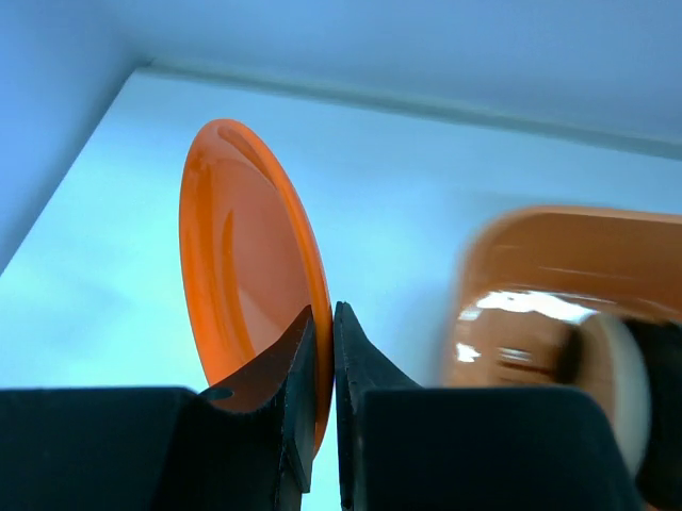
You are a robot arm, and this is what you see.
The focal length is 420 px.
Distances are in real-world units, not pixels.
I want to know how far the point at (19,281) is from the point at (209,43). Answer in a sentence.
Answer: Between the point at (19,281) and the point at (209,43), the distance is 45.6 cm.
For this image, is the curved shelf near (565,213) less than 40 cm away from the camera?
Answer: I don't see any curved shelf in this image.
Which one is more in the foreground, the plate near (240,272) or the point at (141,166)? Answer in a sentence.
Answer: Comparing how far the plate near (240,272) and the point at (141,166) are from the camera, the nearer is the plate near (240,272).
